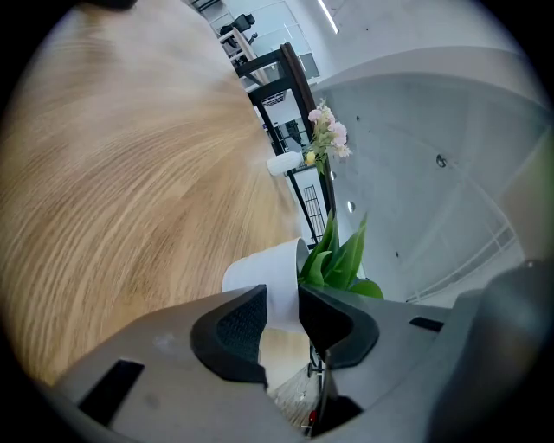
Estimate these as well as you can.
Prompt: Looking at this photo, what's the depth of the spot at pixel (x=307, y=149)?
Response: About 0.39 meters.

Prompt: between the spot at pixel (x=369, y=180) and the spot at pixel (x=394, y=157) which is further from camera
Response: The spot at pixel (x=369, y=180).

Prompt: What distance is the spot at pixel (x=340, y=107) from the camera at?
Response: About 3.46 meters.

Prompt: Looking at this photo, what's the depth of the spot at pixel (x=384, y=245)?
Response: About 3.94 meters.

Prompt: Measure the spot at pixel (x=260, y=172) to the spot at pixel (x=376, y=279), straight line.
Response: About 5.51 meters.

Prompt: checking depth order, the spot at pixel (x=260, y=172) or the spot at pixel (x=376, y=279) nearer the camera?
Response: The spot at pixel (x=260, y=172).

